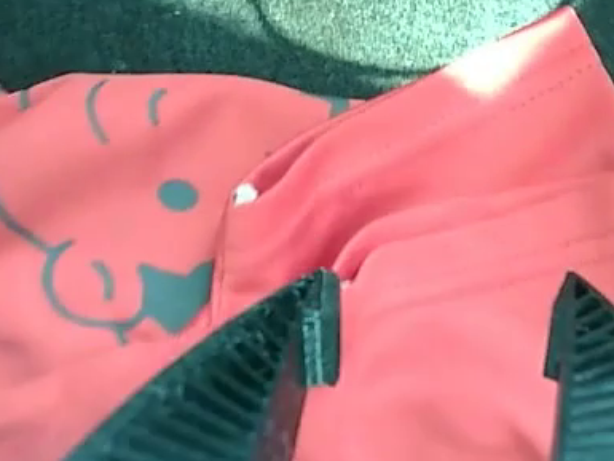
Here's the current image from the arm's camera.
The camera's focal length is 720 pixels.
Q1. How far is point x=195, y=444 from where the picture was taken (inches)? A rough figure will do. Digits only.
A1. 4

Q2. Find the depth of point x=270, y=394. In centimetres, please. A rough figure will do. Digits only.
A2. 10

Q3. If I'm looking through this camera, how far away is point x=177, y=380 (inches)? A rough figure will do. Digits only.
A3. 4

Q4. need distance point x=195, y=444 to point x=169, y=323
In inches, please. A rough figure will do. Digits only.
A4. 4

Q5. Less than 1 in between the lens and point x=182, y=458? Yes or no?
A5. no

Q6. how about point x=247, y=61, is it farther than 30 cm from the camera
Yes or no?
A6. no

